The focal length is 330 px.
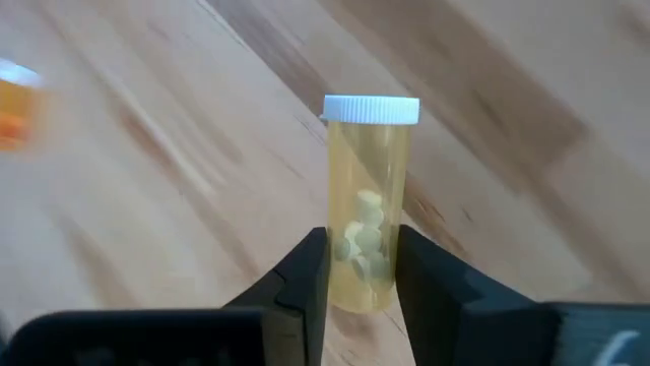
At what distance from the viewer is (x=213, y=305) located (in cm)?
20.9

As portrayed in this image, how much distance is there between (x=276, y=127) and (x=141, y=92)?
10.2cm

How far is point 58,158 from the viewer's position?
0.791 feet

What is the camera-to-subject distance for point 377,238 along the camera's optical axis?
9.8cm

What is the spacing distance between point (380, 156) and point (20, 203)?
1.007 feet

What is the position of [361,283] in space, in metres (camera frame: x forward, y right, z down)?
(0.099, 0.009, 0.030)

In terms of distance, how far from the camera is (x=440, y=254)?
3.24 inches

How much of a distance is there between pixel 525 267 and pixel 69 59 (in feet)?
1.043

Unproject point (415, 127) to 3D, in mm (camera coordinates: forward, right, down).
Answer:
(166, 43, -28)

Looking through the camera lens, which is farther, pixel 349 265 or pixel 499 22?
pixel 499 22

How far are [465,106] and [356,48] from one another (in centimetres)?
6.3

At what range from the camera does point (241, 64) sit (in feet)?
0.633

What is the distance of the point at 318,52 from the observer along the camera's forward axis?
0.588 feet

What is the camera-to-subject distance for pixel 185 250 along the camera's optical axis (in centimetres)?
21.2

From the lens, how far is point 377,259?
99 mm

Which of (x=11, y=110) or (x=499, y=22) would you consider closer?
(x=499, y=22)

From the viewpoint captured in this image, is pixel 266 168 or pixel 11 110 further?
pixel 11 110

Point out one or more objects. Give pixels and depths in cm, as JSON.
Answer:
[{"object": "yellow bottle", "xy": [368, 203], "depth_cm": 9.5}]
